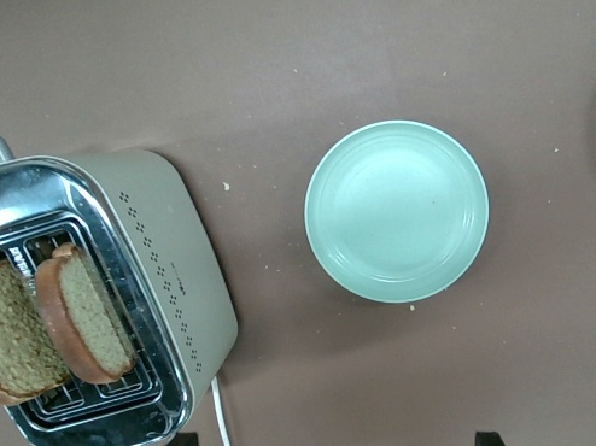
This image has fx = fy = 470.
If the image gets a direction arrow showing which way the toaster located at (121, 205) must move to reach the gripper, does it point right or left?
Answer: Right
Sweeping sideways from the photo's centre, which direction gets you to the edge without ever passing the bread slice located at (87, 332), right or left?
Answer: Right
